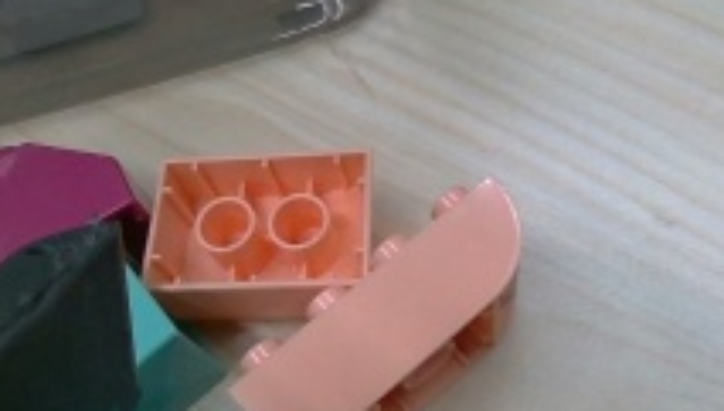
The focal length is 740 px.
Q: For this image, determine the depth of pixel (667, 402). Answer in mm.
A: 150
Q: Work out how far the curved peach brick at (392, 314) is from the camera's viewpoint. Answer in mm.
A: 133
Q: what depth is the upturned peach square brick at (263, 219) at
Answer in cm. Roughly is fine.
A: 17
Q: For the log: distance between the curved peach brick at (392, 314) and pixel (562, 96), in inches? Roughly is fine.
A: 3
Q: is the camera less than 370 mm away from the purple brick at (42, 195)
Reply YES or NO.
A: YES
